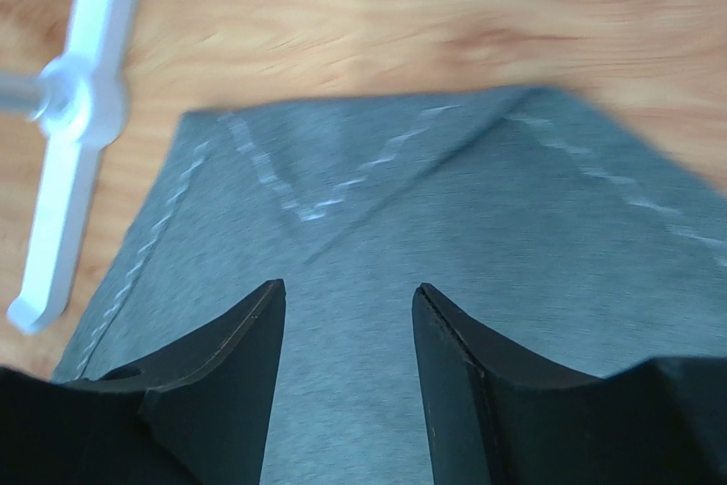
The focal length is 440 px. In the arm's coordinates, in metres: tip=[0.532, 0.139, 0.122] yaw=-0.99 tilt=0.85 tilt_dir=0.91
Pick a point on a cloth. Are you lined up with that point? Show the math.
Cloth: pixel (486, 192)
Spot straight below the gripper: (410, 255)
Gap right in the picture ≈ 0.040 m
Gap up in the picture ≈ 0.034 m
Picture right, in the arm's axes = (cos(yaw), sin(yaw)) = (cos(-0.99), sin(-0.99)) = (0.549, -0.836)
Picture up, in the arm's axes = (-sin(yaw), cos(yaw)) = (0.836, 0.549)
Move = gap right × picture right + gap up × picture up = 0.040 × (0.549, -0.836) + 0.034 × (0.836, 0.549) = (0.050, -0.015) m
Goal = tip + move = (0.532, 0.139) + (0.050, -0.015) = (0.582, 0.124) m
Length of the move = √(0.050² + (-0.015)²) = 0.052 m
Lined up (within 0.02 m)? 0.052 ≥ 0.02, so no
